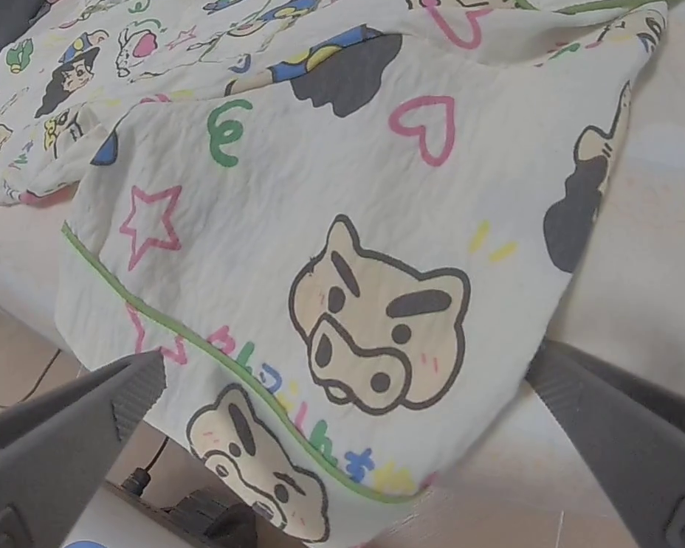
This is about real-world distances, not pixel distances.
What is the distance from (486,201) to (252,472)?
95 millimetres

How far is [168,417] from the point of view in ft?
0.375

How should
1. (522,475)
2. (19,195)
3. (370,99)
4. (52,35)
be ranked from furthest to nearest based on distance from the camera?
(52,35) > (19,195) > (370,99) > (522,475)

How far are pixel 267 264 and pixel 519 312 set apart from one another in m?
0.062

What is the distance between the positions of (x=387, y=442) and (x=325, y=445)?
0.051 feet

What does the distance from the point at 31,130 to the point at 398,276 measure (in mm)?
274

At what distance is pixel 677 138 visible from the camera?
77 millimetres

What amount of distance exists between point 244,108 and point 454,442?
114mm

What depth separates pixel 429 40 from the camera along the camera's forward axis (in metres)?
0.102

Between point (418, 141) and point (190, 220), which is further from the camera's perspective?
point (190, 220)

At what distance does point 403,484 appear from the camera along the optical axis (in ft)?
0.281

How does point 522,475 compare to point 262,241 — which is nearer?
point 522,475

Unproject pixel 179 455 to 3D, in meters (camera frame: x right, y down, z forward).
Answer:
(-0.240, 0.286, 0.554)

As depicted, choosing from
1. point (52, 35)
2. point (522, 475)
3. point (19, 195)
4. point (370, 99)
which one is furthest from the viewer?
point (52, 35)

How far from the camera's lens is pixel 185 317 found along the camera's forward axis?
0.107m

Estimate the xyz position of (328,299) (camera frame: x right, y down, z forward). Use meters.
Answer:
(-0.003, 0.006, 0.093)

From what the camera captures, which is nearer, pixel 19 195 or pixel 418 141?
pixel 418 141

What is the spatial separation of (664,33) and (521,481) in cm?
13.7

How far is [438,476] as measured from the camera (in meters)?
0.084

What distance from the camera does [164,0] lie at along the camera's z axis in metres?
0.232

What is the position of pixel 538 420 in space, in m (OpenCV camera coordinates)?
(0.044, 0.035, 0.083)

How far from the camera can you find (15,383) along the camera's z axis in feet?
2.340

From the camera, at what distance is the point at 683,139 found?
0.077 m
